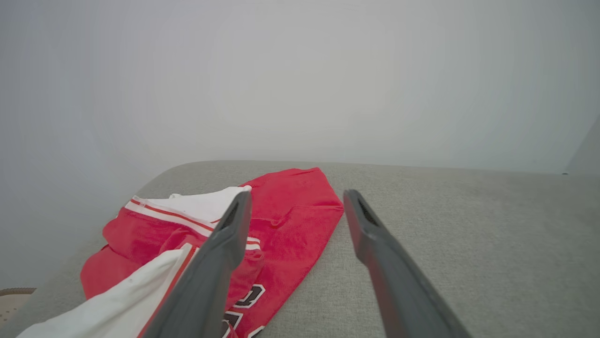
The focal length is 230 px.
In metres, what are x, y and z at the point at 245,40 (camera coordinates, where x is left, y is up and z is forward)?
(0.109, 0.256, 0.484)

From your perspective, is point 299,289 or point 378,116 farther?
point 378,116

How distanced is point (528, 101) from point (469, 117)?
13.2cm

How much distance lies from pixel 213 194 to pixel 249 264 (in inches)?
6.72

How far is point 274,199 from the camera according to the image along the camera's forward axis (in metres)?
0.331

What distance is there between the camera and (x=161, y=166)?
26.18 inches

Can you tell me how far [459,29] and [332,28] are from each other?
0.254 m

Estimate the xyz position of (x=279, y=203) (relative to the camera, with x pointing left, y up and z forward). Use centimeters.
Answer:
(2.6, -5.6, 32.2)

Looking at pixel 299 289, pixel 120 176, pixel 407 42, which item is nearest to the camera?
pixel 299 289

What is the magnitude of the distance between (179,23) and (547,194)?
0.744 m

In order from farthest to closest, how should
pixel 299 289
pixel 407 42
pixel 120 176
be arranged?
1. pixel 120 176
2. pixel 407 42
3. pixel 299 289

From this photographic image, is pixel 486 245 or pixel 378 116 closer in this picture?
pixel 486 245

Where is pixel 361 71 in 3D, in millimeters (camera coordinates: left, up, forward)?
(-137, 196, 499)

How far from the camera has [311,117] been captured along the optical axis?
554mm

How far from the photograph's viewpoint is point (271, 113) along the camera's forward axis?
55.7 cm

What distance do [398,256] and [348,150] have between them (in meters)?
0.528

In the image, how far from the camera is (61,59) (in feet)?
1.739

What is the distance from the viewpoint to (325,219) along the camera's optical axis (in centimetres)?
27.8

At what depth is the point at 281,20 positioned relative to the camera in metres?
0.463

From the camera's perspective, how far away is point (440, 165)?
58.8 centimetres

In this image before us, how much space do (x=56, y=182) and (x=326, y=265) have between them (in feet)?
2.495

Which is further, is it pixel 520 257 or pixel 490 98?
pixel 490 98

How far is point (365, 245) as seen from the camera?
0.264 ft
